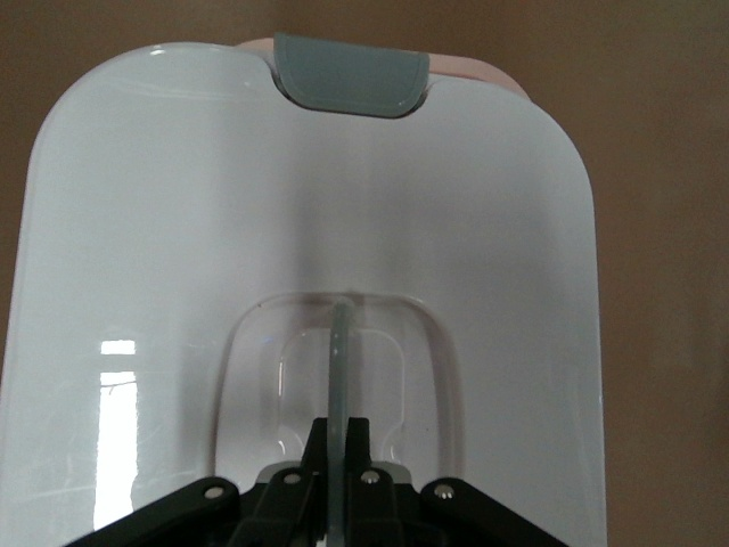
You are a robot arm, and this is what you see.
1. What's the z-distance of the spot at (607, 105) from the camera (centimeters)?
46.7 cm
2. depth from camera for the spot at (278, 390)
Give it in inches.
7.0 in
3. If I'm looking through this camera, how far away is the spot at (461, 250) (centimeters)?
19.1 cm
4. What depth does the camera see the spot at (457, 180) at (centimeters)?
19.1 cm
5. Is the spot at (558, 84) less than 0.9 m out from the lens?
yes
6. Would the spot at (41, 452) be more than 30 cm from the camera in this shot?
no
